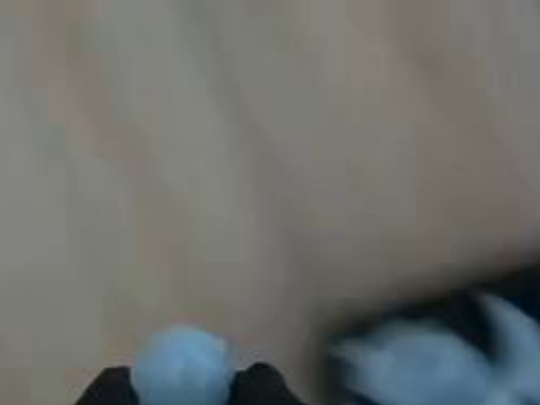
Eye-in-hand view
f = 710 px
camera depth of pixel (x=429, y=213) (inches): 9.8
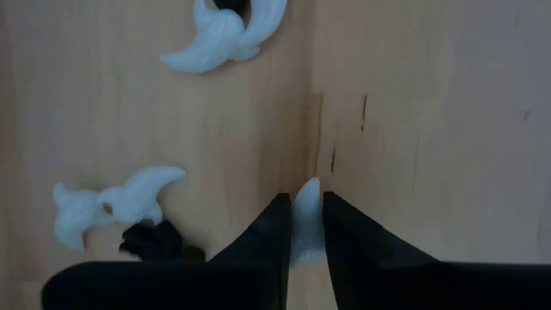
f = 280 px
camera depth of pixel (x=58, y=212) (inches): 4.8
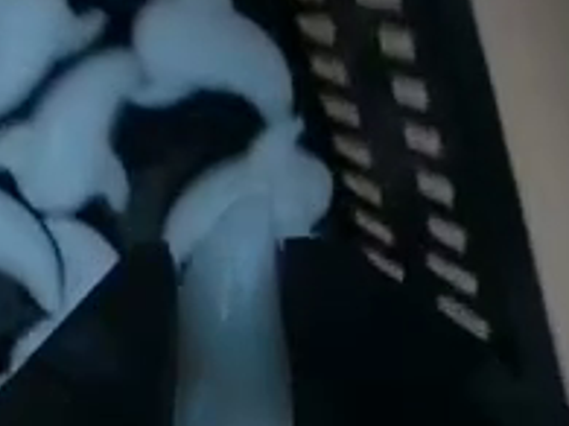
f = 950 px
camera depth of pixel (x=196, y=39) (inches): 5.8
